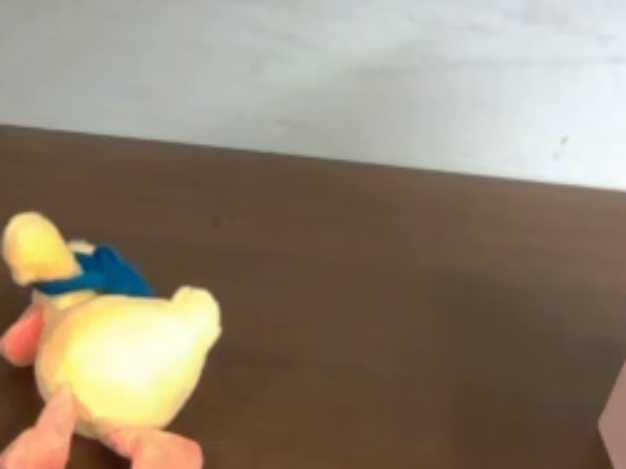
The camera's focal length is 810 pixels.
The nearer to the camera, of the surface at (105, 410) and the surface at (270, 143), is the surface at (105, 410).
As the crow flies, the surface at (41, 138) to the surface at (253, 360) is 0.31 metres.
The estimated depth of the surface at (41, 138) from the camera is 0.61 metres.
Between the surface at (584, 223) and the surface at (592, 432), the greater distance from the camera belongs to the surface at (584, 223).
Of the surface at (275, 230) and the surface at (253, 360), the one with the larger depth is the surface at (275, 230).
